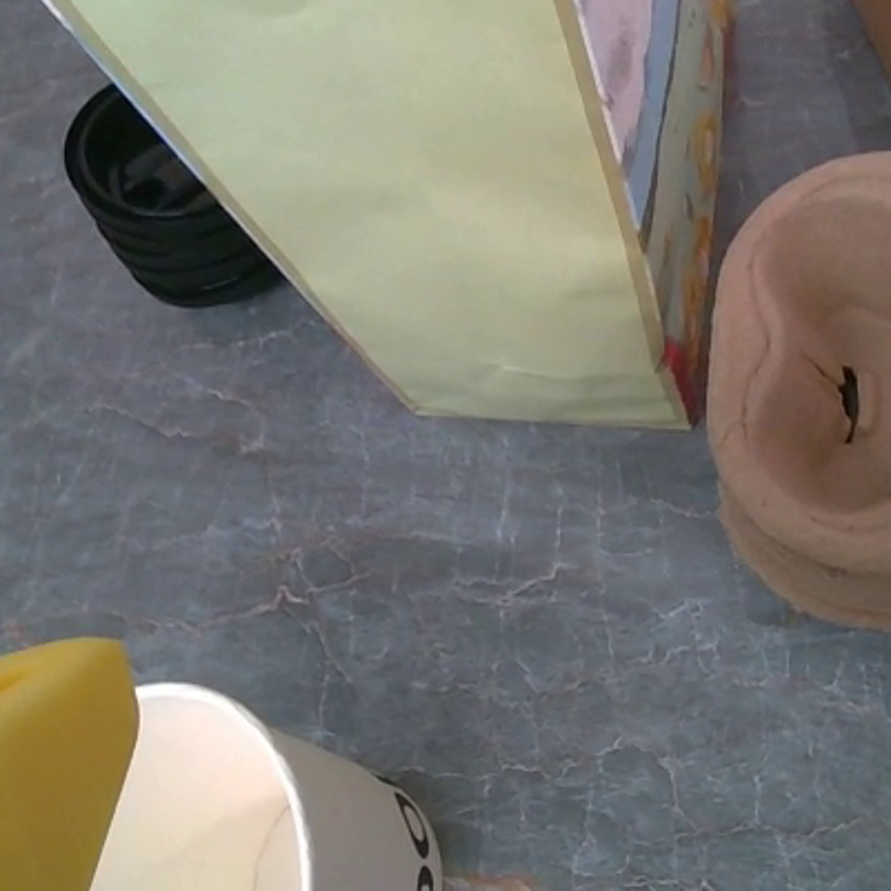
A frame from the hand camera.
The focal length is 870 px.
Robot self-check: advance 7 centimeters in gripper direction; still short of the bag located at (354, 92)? Yep.
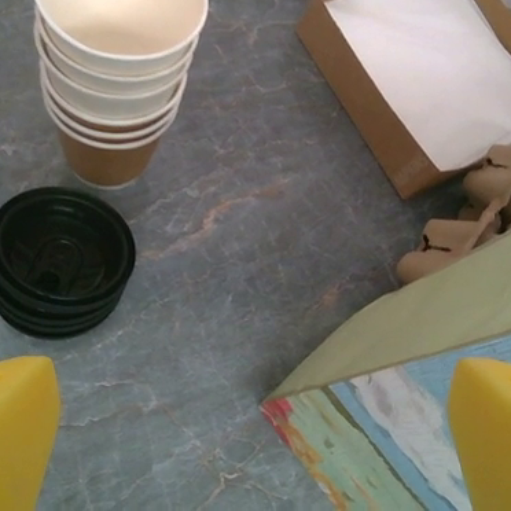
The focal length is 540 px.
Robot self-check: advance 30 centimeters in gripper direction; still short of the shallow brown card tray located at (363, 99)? Yep.
